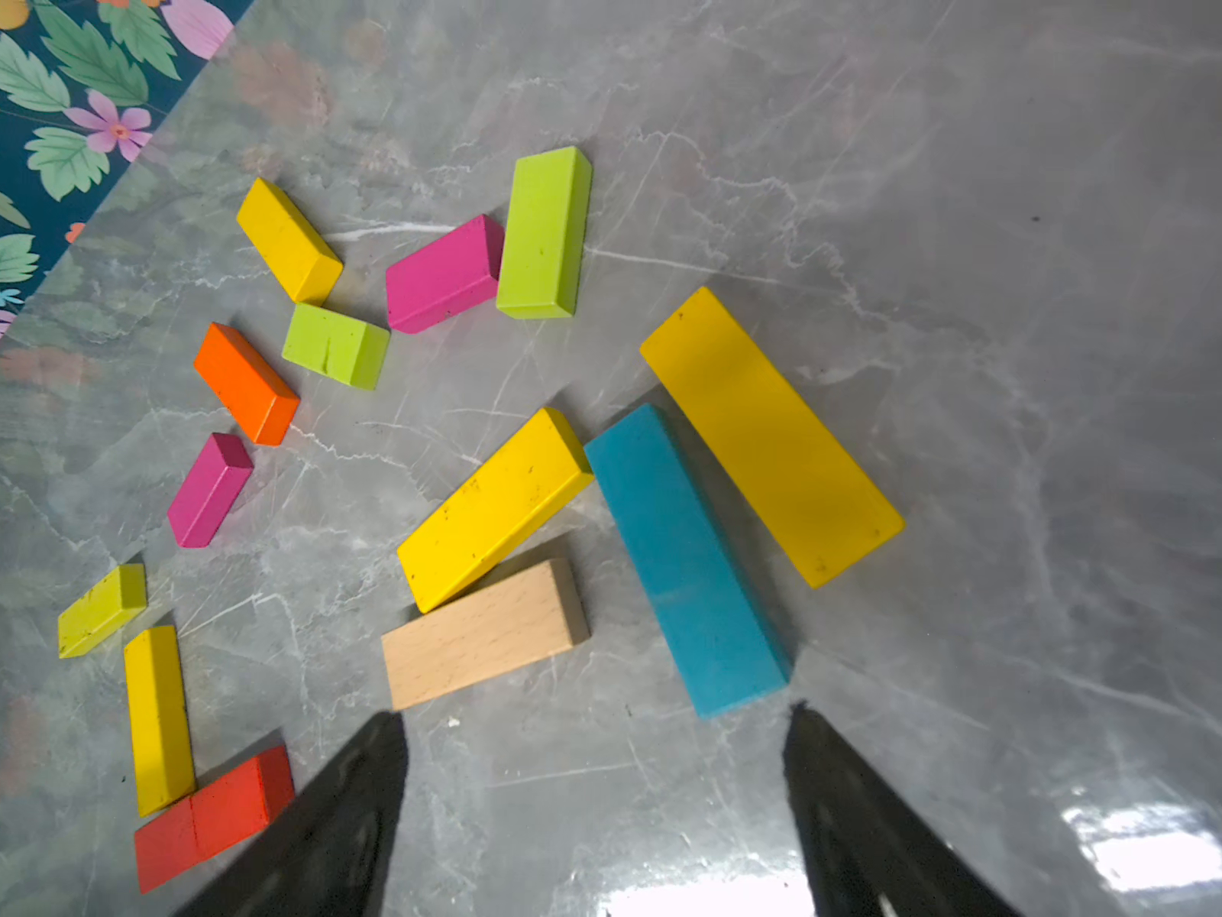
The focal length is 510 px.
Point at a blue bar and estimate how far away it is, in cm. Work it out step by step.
Pixel: (684, 555)
Edges: (641, 582), (725, 539)
Apparent span = √((725 − 641)² + (582 − 539)²) = 94 px
Real span ≈ 3.0 cm
Distance from the camera = focal length × real span ÷ apparent span = 510 × 3.0 ÷ 94 = 16.3 cm
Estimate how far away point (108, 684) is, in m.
0.349
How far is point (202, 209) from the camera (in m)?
0.365
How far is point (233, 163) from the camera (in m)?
0.352
